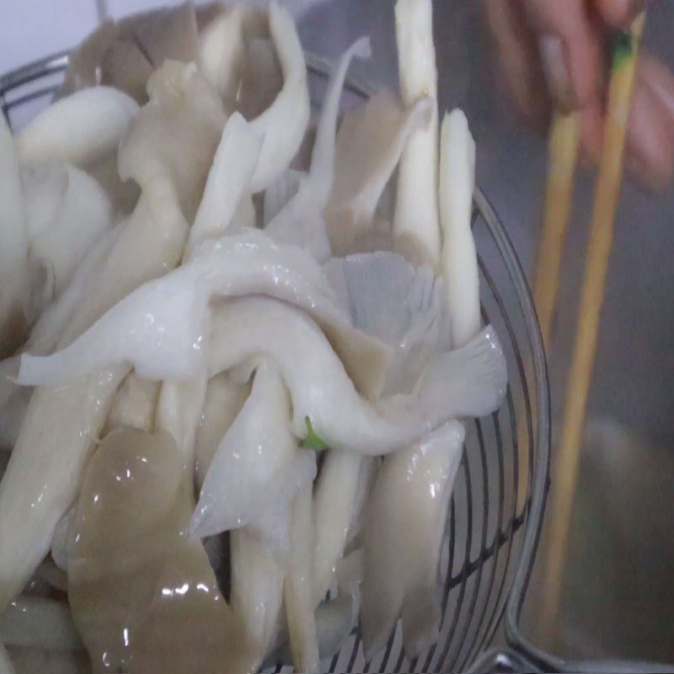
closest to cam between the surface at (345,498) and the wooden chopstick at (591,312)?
The surface at (345,498).

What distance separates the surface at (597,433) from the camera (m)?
0.34 m.

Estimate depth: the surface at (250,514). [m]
0.24 m.

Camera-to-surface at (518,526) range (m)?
0.29 m.

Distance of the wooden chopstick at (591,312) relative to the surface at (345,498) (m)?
0.12 m.

